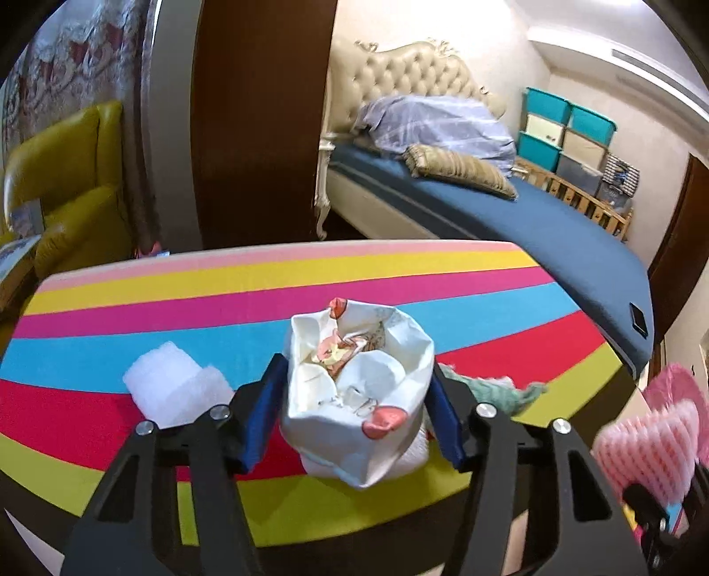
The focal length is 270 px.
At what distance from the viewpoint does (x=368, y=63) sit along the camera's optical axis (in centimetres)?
134.7

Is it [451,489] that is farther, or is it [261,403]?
[451,489]

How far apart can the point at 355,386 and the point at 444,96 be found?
6.816ft

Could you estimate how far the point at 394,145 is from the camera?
133.9cm

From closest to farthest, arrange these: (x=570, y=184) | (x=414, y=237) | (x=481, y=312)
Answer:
(x=481, y=312) < (x=414, y=237) < (x=570, y=184)

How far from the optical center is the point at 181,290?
0.241 metres

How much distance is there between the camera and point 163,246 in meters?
1.230

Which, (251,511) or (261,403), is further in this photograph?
(251,511)

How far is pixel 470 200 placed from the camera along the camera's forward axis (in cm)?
101.7

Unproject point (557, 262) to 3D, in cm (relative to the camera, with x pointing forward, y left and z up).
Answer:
(72.0, -67.3, 9.3)

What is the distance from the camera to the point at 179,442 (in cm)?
6.1

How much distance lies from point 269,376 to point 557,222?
154.0 cm

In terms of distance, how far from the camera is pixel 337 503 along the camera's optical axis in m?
0.125

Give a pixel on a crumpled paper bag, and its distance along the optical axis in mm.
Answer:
(359, 395), 93 mm

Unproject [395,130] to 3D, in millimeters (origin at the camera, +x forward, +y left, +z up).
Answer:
(1321, -232, 888)

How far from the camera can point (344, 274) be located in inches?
11.47

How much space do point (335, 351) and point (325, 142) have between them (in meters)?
1.578

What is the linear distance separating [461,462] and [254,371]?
0.166 meters
